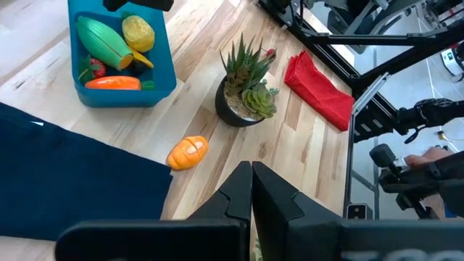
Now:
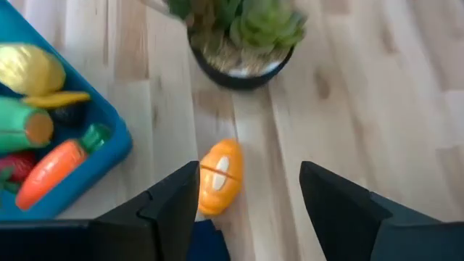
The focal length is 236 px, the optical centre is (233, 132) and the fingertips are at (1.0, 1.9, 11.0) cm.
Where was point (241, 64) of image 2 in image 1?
[237, 108]
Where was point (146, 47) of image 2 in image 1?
[193, 68]
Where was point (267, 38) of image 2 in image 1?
[255, 106]
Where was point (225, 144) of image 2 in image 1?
[204, 138]
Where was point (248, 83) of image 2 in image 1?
[232, 120]
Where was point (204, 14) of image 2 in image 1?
[239, 77]
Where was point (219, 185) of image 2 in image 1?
[190, 151]
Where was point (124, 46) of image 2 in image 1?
[182, 60]
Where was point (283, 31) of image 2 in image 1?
[263, 109]
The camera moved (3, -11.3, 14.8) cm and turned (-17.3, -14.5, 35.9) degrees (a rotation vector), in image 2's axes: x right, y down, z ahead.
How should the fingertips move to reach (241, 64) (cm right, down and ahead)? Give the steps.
In image 1: (237, 108)
Lens distortion: small
Corrected for the turn = (237, 108) rotated by (17.3, 14.5, -35.9) degrees = (257, 17)
Shift in y = 17 - 64 = -47 px
Pixels from centre = 17 - 132 = -115 px
Depth = (focal length * move down - pixels from centre * move ahead) / shift = (236 * (-11.3) - (-115) * 14.8) / (-47) = (-2666.8 - (-1702)) / (-47) = -964.8 / (-47) = 20.5 cm
Right of the camera = (x - centre x) * depth / focal length = (241 - 233) * 20.5 / 236 = 0.7 cm
Down from the camera = (y - centre y) * depth / focal length = (64 - 132) * 20.5 / 236 = -5.9 cm
Offset = (right, down, depth) - fingertips = (0.7, -5.9, 20.5) - (1.0, 1.9, 11.0) = (-0.3, -7.8, 9.5) cm
Is that point where the fingertips would close? no
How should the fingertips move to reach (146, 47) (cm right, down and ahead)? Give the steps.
In image 1: (193, 68)
Lens distortion: small
Corrected for the turn = (193, 68) rotated by (17.3, 14.5, -35.9) degrees = (193, 13)
Shift in x = 193 - 146 = 47 px
Pixels from centre = 193 - 233 = -40 px
Depth = (focal length * move right - pixels from centre * move ahead) / shift = (236 * 3 - (-40) * 14.8) / 47 = (708 - (-592)) / 47 = 1300 / 47 = 27.7 cm
Right of the camera: about -10.4 cm
Down from the camera: about -10.1 cm
Offset = (right, down, depth) - fingertips = (-10.4, -10.1, 27.7) - (1.0, 1.9, 11.0) = (-11.4, -12.0, 16.7) cm
Is that point where the fingertips would close? no
